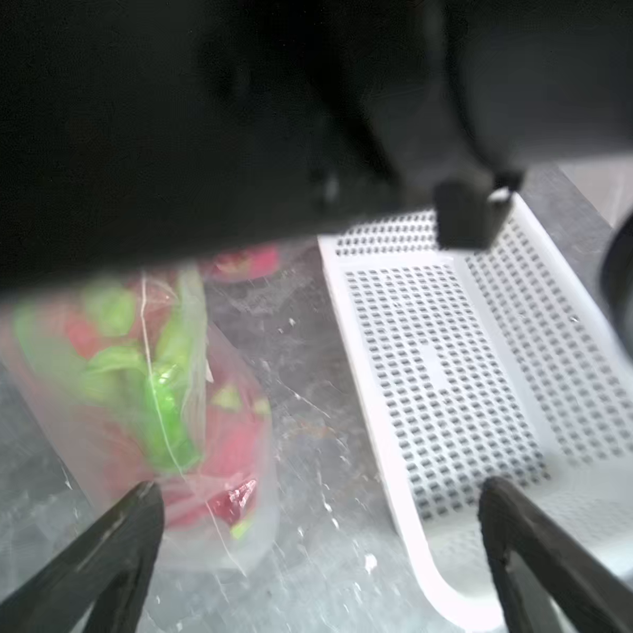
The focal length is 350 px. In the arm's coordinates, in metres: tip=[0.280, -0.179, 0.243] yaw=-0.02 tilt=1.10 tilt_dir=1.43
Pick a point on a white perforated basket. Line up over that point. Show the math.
White perforated basket: at (499, 383)
Where the gripper would land: (256, 547)
Offset right in the image ≈ 0.264 m
Offset up in the image ≈ 0.152 m
Image right, in the arm's axes = (cos(yaw), sin(yaw)) = (cos(-0.02), sin(-0.02)) = (1.000, -0.020)
Image up, in the arm's axes = (-sin(yaw), cos(yaw)) = (0.020, 1.000)
Move = offset right * image right + offset up * image up = 0.264 * (1.000, -0.020) + 0.152 * (0.020, 1.000) = (0.267, 0.147) m
New position = tip + move = (0.280, -0.179) + (0.267, 0.147) = (0.547, -0.032) m
Distance to move = sqrt(0.267^2 + 0.147^2) = 0.305 m
Already lined up (within 0.02 m)? 0.305 >= 0.02, so no
